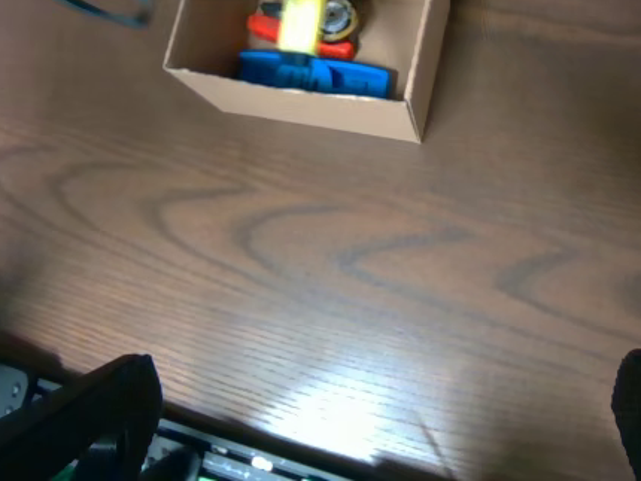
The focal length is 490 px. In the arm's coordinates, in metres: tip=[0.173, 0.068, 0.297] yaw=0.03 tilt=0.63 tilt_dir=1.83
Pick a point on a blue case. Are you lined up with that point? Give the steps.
Blue case: at (272, 69)
Where the gripper would land if lowered straight down: (444, 321)
Offset right in the image: about -0.148 m
Offset up in the image: about 0.219 m
Image right, in the arm's axes = (cos(yaw), sin(yaw)) = (cos(0.03), sin(0.03)) = (1.000, 0.030)
Image up, in the arm's axes = (-sin(yaw), cos(yaw)) = (-0.030, 1.000)
Move = offset right * image right + offset up * image up = -0.148 * (1.000, 0.030) + 0.219 * (-0.030, 1.000) = (-0.155, 0.215) m
Goal = tip + move = (0.173, 0.068) + (-0.155, 0.215) = (0.018, 0.283) m
Length of the move = sqrt((-0.155)^2 + 0.215^2) = 0.265 m
Lined up (within 0.02 m)? 0.265 >= 0.02, so no
